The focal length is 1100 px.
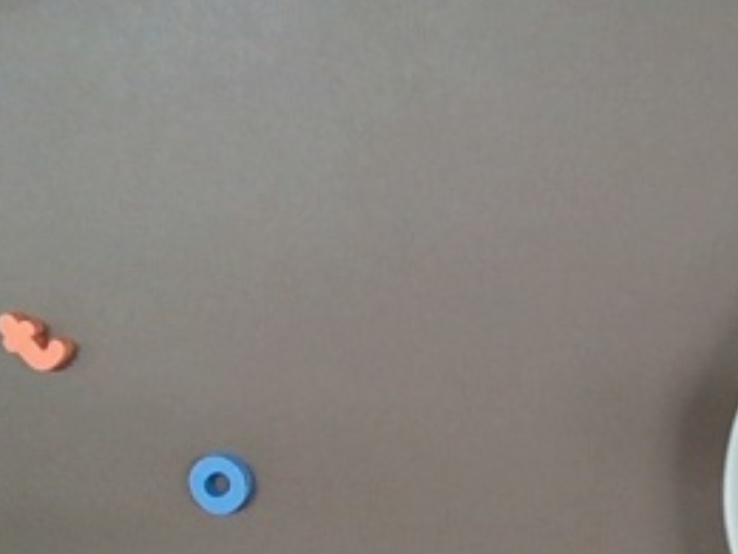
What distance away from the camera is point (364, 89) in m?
0.44

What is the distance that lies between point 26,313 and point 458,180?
0.19 m

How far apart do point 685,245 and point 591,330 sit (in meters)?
0.05

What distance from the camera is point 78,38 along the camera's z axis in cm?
46.1

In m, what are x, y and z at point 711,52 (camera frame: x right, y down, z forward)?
(0.125, -0.081, 0.407)

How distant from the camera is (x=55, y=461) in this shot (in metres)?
0.48

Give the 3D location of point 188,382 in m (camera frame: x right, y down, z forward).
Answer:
(-0.074, 0.045, 0.464)

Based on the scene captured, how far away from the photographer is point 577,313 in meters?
0.43

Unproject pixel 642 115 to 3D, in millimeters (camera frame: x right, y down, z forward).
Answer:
(102, -60, 415)

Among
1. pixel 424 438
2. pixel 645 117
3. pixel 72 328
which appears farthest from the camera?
pixel 72 328

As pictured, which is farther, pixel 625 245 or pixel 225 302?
pixel 225 302

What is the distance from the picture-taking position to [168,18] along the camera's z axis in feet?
1.49

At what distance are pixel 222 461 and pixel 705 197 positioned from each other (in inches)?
8.67

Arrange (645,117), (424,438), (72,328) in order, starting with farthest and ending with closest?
1. (72,328)
2. (424,438)
3. (645,117)

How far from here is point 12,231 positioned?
474mm

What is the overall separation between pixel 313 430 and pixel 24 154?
162 millimetres

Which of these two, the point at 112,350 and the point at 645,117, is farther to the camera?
the point at 112,350

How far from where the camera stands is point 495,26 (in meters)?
0.42

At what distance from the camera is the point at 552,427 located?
1.416 ft

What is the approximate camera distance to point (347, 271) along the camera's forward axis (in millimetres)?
445

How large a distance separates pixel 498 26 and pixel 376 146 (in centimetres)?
6.4

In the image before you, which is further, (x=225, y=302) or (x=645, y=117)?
(x=225, y=302)

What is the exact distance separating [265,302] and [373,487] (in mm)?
87
